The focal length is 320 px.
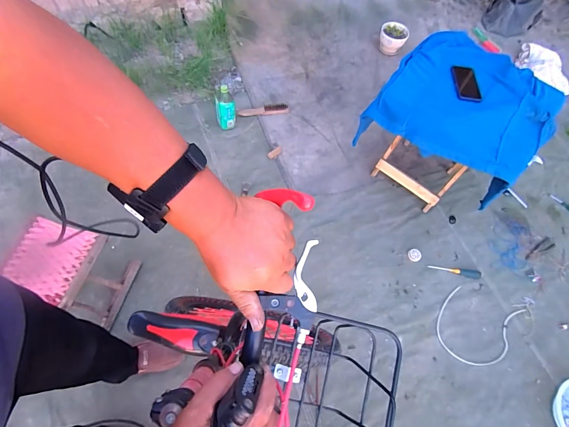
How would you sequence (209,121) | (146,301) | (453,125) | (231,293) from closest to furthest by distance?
1. (231,293)
2. (453,125)
3. (146,301)
4. (209,121)

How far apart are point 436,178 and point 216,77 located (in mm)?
1234

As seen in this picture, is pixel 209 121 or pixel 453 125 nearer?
pixel 453 125

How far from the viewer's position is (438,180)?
1.503m

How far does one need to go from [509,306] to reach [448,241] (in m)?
0.319

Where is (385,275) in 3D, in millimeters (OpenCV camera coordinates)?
(404, 246, 1280)

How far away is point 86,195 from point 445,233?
1514 mm

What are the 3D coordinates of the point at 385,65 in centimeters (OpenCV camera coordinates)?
(56.1, -82.7, 178.2)

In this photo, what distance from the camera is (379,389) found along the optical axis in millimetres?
1087

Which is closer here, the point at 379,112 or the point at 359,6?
the point at 379,112

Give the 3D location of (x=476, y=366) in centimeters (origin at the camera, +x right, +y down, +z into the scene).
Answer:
(68.8, 54.7, 114.5)

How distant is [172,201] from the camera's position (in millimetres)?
297

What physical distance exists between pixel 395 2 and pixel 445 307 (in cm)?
177.2

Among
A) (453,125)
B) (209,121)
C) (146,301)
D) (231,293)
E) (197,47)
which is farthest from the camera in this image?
(197,47)

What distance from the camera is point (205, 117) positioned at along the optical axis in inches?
63.33

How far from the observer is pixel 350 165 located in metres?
1.511

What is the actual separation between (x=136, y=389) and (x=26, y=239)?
599 mm

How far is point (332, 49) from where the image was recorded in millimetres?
1876

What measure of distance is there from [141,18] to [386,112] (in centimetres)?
155.1

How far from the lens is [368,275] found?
1276 mm

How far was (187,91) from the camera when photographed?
1.675 metres

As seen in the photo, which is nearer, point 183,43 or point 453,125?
point 453,125

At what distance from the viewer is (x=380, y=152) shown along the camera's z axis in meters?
1.520
